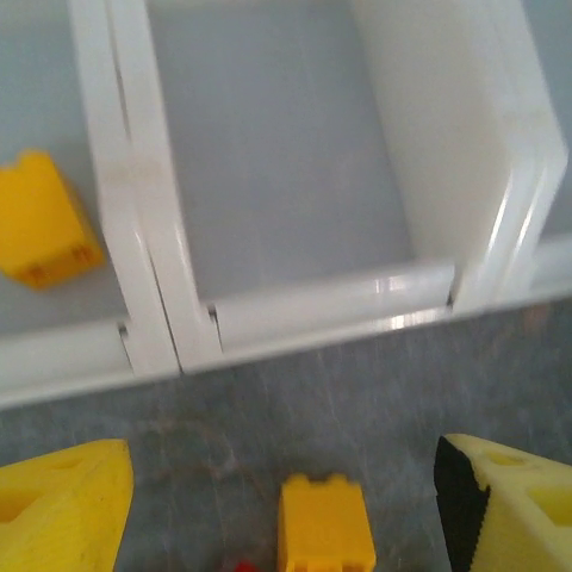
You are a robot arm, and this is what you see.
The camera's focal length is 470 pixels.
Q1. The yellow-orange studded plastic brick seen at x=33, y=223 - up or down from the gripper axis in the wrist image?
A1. up

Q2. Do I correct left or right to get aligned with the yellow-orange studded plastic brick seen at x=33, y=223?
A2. left

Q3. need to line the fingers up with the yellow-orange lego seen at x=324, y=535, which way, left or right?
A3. right

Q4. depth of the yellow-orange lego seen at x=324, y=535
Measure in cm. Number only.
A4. 16.9

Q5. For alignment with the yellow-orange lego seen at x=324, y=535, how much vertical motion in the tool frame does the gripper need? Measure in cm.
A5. down by 8.3

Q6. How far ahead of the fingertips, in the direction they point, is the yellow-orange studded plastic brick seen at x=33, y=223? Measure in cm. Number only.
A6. 9.1

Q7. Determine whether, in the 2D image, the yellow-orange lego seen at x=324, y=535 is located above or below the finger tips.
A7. below

